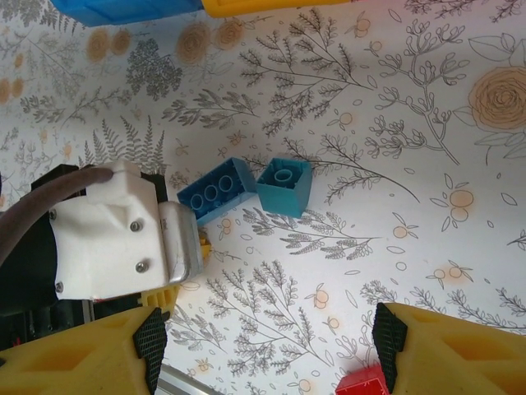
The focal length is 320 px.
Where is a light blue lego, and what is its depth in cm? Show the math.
Pixel: (283, 184)
Edge pixels: (279, 213), (288, 158)
Size in the image = sqrt((288 - 279)^2 + (213 - 158)^2) = 56 px
Real size: about 4.2 cm
Distance from the camera = focal length * real size / size in the image = 320 * 4.2 / 56 = 24.0 cm
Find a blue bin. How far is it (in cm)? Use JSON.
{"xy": [92, 12], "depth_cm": 31.1}
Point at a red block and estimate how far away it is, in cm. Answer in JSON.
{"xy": [366, 382], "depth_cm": 19.9}
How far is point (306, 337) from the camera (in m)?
0.243
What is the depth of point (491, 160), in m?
0.194
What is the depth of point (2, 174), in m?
0.463
